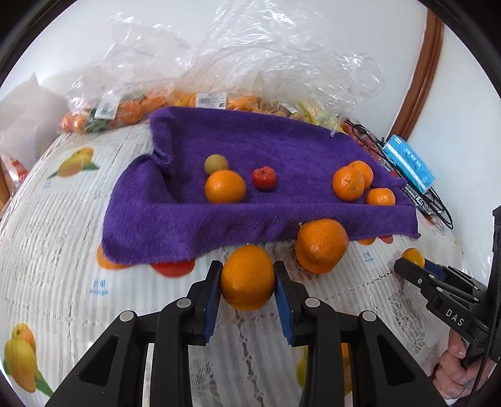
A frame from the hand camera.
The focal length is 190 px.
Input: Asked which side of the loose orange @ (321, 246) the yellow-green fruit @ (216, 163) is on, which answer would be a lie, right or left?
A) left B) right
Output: B
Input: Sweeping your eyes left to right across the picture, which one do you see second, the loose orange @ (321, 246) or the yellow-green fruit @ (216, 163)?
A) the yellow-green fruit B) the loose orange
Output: B
